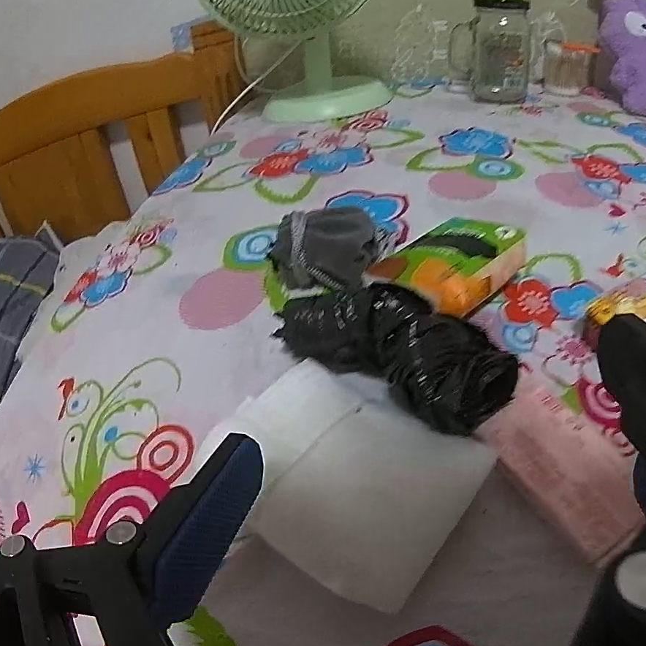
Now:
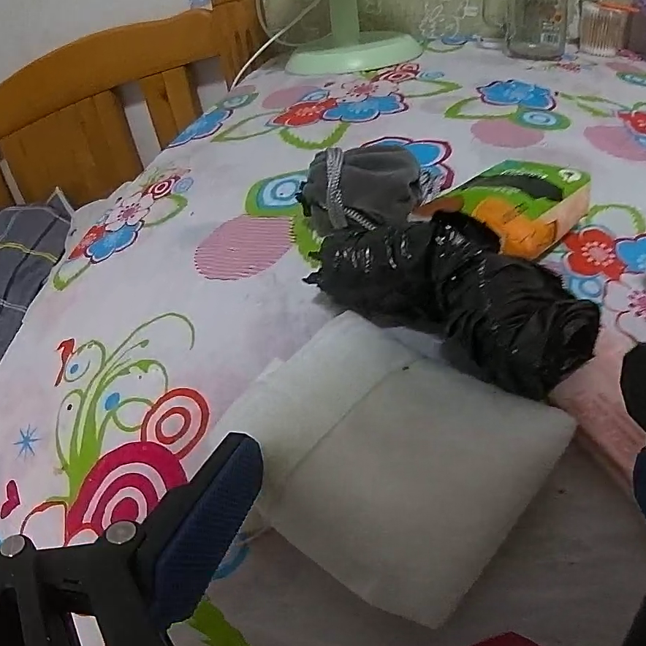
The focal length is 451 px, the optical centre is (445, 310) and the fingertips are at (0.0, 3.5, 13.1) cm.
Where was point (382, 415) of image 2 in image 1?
[341, 445]
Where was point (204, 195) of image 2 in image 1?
[187, 246]
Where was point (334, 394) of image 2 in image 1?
[300, 427]
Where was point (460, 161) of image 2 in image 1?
[416, 216]
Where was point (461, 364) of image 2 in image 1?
[402, 406]
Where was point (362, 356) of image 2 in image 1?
[322, 397]
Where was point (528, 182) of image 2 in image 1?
[467, 241]
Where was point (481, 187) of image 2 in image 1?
[425, 247]
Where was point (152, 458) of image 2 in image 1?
[147, 483]
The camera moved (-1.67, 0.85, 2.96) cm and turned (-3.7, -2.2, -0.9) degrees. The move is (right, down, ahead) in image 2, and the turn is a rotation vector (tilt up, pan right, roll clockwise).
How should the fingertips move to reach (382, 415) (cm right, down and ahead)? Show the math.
In image 1: (341, 445)
Lens distortion: too large to triangulate
Depth by eye ≈ 12.3 cm
Right of the camera = (x - centre x) · depth / focal length = (382 - 445) · 12.3 / 451 = -1.7 cm
Down from the camera = (y - centre y) · depth / focal length = (415 - 310) · 12.3 / 451 = 2.9 cm
Offset = (right, down, depth) - fingertips = (-1.7, 2.9, 12.3) - (0.0, 3.5, 13.1) = (-1.7, -0.6, -0.8) cm
Between the fingers? yes
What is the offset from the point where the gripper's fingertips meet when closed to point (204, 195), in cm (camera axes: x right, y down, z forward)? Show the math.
In image 1: (187, 246)
Lens distortion: too large to triangulate
Depth by eye ≈ 25.9 cm
Right of the camera ≈ -15.8 cm
Down from the camera ≈ -7.6 cm
Offset = (right, down, depth) - fingertips = (-15.8, -7.6, 25.9) - (0.0, 3.5, 13.1) = (-15.8, -11.1, 12.8) cm
Between the fingers? no
